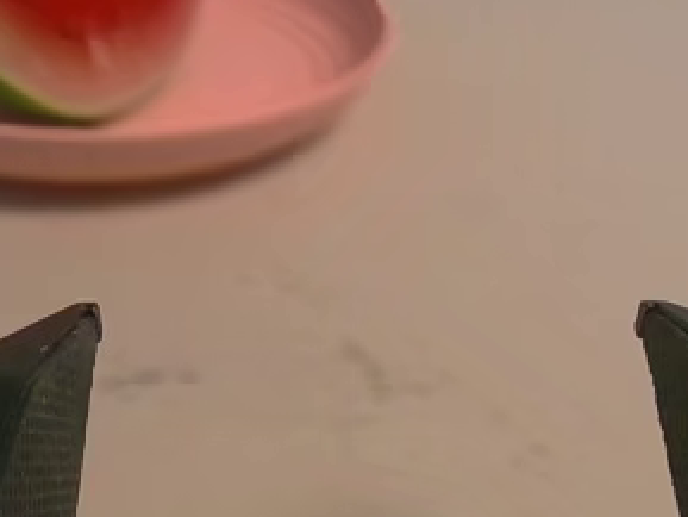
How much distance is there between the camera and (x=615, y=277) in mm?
247

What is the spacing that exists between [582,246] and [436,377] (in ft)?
0.238

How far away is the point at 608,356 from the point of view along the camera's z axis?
0.221m

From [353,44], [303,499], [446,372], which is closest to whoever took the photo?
[303,499]

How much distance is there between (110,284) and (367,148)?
0.330 ft

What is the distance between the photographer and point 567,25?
0.393 m

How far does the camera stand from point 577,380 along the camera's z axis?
0.699 feet

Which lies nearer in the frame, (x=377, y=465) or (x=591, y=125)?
(x=377, y=465)

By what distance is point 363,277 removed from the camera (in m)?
0.235

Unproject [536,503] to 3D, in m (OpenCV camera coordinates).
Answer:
(0.037, 0.047, 0.182)

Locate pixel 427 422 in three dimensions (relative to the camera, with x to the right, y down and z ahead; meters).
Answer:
(0.017, 0.034, 0.196)

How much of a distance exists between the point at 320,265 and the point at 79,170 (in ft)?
0.213

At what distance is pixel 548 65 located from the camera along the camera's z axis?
35.6 cm

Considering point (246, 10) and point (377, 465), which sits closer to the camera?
point (377, 465)

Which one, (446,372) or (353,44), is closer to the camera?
(446,372)

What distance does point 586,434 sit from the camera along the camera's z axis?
199 mm

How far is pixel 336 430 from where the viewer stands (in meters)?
0.192

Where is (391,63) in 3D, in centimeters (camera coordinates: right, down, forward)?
(1.7, -7.1, 34.3)

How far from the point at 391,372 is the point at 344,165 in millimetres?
90

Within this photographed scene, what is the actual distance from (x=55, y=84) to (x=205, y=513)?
130 mm

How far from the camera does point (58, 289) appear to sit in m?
0.218

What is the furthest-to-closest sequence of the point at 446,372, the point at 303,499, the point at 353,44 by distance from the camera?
the point at 353,44 → the point at 446,372 → the point at 303,499

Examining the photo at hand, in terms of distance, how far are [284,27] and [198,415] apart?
0.179 meters
